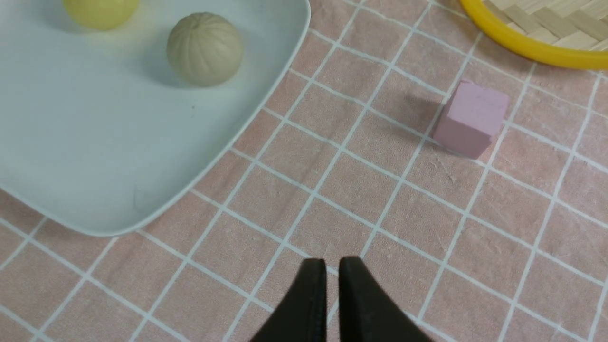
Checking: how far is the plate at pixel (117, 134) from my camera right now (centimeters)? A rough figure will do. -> approx. 31 cm
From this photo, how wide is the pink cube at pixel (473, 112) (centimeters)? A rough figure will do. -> approx. 4 cm
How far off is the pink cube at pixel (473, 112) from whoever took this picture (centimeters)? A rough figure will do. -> approx. 28 cm
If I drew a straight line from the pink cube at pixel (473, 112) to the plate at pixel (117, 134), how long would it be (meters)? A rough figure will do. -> approx. 0.25 m
